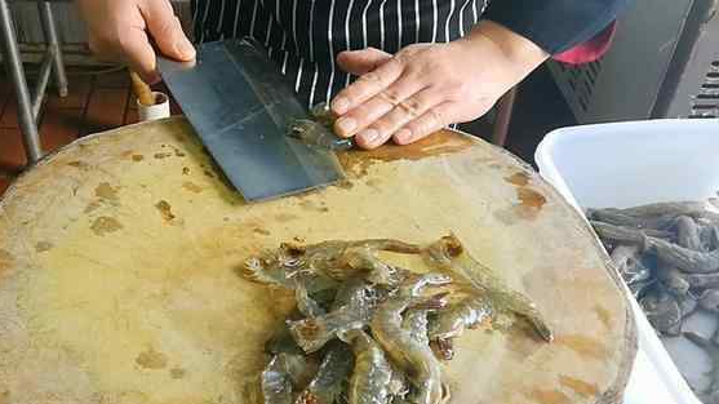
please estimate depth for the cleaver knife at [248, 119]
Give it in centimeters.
128.0 cm

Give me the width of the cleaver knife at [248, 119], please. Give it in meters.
0.107 m

